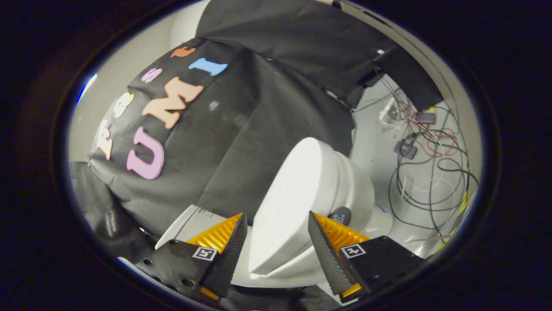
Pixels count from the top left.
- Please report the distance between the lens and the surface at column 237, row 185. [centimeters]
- 66.3 centimeters.
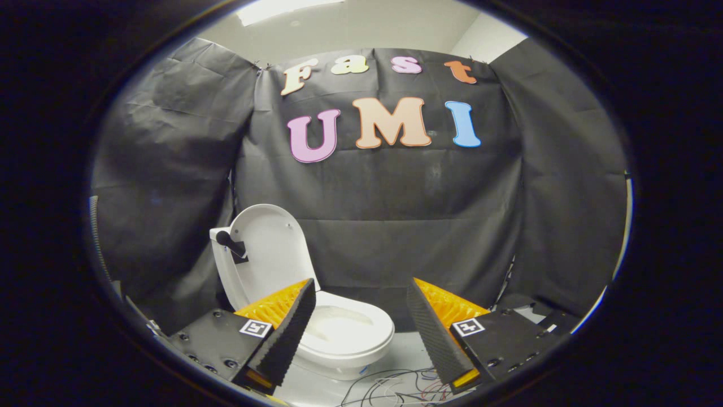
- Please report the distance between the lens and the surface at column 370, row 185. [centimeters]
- 78.9 centimeters.
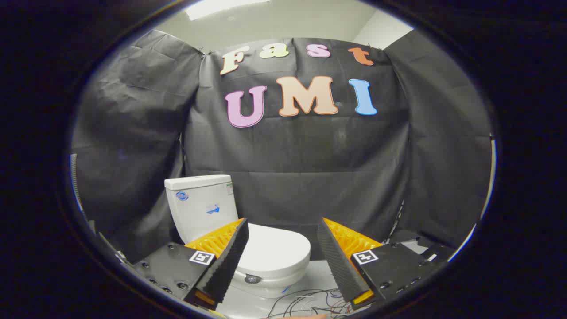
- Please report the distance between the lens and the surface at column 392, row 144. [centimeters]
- 70.7 centimeters.
